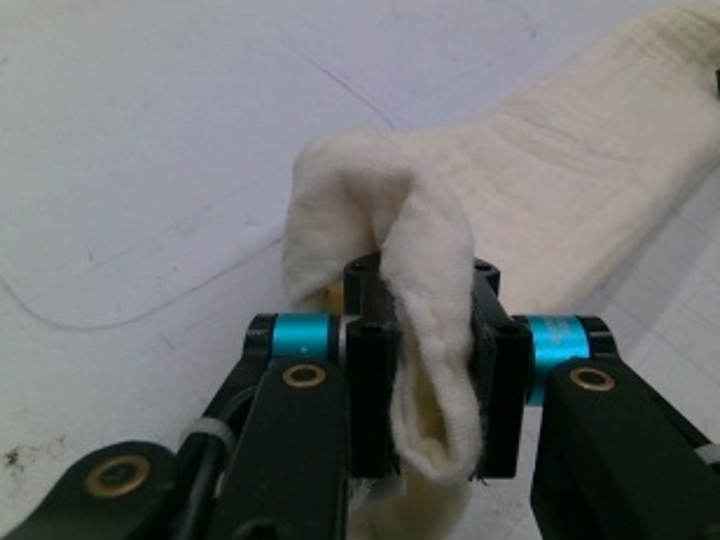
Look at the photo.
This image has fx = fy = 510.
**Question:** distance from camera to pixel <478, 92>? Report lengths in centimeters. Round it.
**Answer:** Around 23 centimeters.

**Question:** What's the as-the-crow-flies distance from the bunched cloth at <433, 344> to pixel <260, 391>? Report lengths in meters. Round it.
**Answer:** Around 0.03 meters.

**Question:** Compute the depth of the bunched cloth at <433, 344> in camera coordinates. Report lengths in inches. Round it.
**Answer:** Around 3 inches.

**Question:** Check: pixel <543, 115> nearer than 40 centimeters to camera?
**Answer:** Yes.

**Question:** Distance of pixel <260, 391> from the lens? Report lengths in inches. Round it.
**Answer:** Around 3 inches.

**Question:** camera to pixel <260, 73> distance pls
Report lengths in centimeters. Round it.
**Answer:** Around 22 centimeters.

